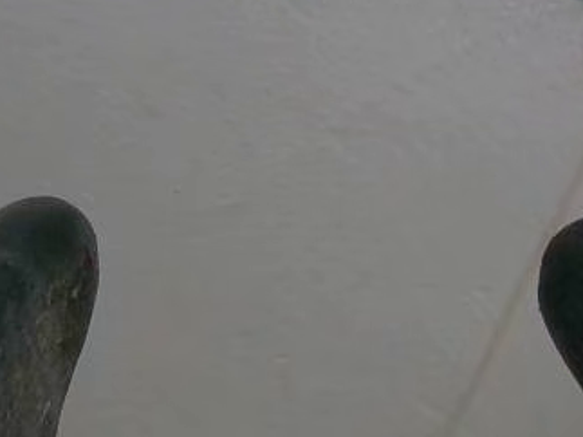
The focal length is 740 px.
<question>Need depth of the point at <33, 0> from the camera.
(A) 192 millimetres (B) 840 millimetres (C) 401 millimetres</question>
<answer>(C) 401 millimetres</answer>
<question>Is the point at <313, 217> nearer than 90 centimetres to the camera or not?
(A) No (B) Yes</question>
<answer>(B) Yes</answer>
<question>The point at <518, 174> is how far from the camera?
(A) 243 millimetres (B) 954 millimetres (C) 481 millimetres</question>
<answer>(C) 481 millimetres</answer>
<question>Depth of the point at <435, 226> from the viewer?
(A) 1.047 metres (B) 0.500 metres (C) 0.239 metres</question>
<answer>(B) 0.500 metres</answer>
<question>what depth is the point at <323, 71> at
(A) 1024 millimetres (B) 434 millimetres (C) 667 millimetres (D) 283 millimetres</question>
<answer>(B) 434 millimetres</answer>
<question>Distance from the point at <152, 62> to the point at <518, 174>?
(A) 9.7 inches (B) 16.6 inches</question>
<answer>(A) 9.7 inches</answer>
